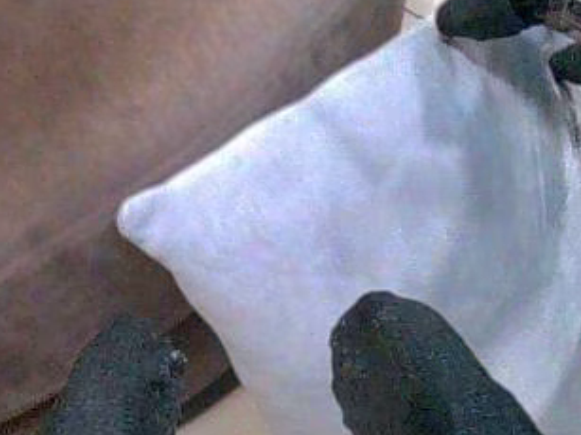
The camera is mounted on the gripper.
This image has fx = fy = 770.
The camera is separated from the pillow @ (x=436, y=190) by 39 cm.
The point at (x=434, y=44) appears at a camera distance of 41 cm.
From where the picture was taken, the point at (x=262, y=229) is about 38 cm away.
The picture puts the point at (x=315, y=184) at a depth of 38 cm.
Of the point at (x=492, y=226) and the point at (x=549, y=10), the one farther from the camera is the point at (x=492, y=226).
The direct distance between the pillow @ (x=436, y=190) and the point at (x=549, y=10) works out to 9 cm.
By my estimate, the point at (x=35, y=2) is 39 cm from the camera.
